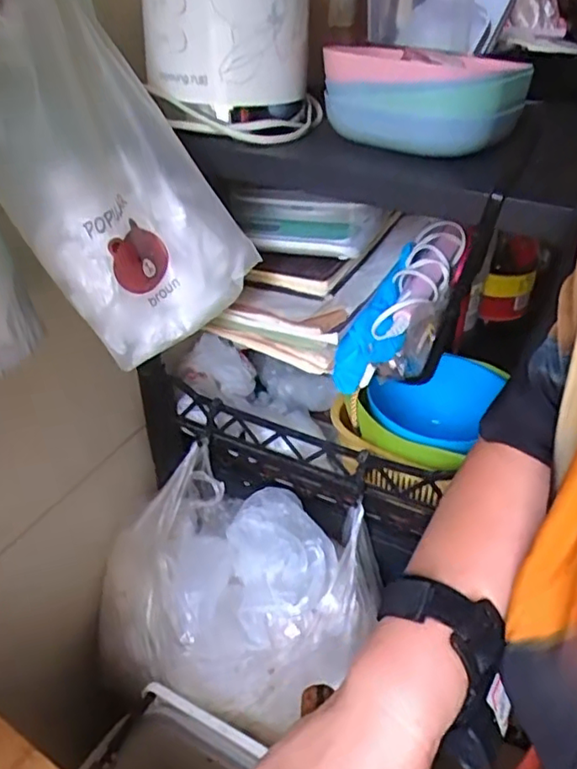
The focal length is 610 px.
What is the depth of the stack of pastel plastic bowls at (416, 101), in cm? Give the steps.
Edge pixels: (324, 84), (523, 109)
Real span ≈ 15.0 cm
Span in pixels = √((523 - 324)² + (109 - 84)²) = 201 px
Depth = focal length × real span / span in pixels = 610 × 15.0 / 201 = 45.5 cm
